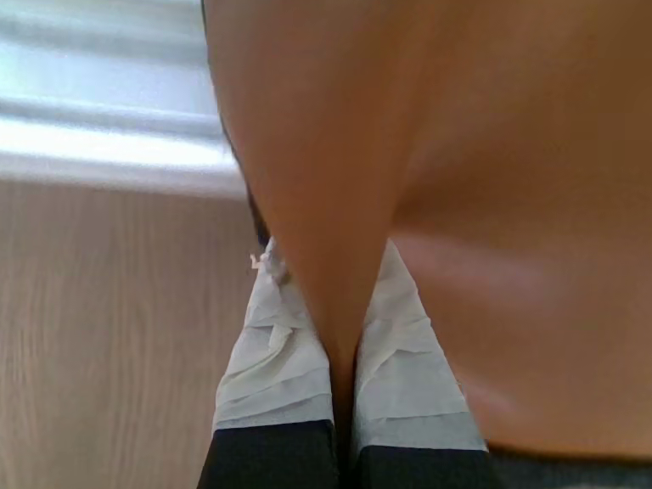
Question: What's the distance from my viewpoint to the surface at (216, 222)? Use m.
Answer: approximately 0.369 m

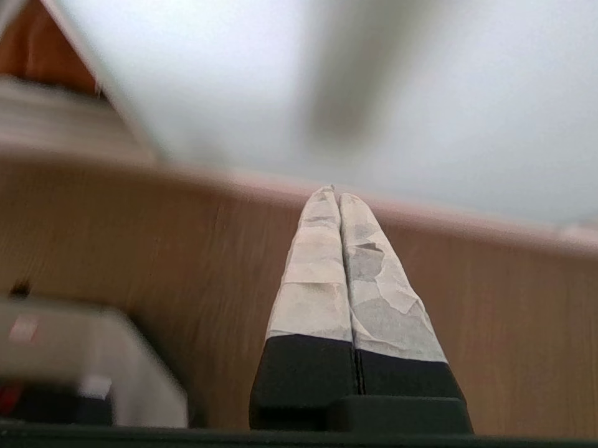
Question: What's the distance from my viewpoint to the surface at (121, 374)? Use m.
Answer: approximately 0.542 m

